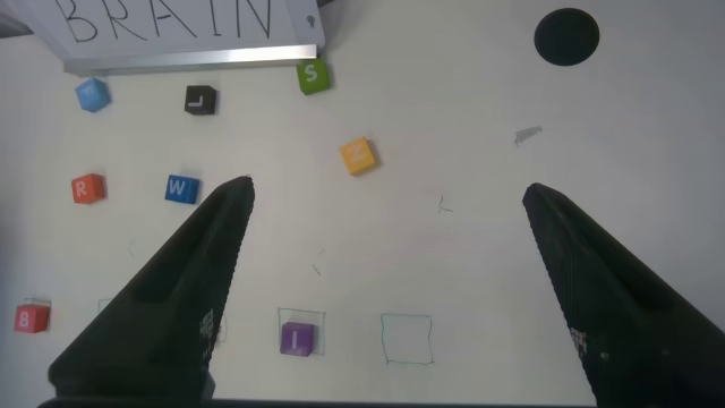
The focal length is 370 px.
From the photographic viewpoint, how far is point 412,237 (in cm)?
37.2

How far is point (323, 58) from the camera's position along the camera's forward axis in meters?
0.41

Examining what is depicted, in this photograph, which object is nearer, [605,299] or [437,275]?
[605,299]

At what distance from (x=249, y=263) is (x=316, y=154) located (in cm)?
14.0

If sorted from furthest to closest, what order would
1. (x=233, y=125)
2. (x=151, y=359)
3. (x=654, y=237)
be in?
1. (x=233, y=125)
2. (x=654, y=237)
3. (x=151, y=359)

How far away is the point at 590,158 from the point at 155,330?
38.5 cm

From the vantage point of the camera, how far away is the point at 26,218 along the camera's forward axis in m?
0.47

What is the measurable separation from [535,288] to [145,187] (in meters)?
0.44

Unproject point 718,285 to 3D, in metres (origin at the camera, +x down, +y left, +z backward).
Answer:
(0.067, -0.314, -0.319)

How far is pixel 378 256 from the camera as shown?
377 mm

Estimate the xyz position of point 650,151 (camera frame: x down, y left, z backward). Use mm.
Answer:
(-53, -270, -337)

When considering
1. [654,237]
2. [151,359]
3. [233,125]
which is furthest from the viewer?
[233,125]

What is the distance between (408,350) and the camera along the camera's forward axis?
14.34 inches

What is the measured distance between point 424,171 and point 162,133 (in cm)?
31.2

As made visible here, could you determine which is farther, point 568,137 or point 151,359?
point 568,137

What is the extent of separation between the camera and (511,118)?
0.36m

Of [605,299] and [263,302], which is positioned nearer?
[605,299]

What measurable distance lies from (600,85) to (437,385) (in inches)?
12.97

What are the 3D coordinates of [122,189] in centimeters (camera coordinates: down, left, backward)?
(-2.2, 28.7, -44.2)

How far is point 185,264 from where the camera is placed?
87mm

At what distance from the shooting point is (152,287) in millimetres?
80

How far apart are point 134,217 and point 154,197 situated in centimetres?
3.5

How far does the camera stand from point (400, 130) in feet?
1.26
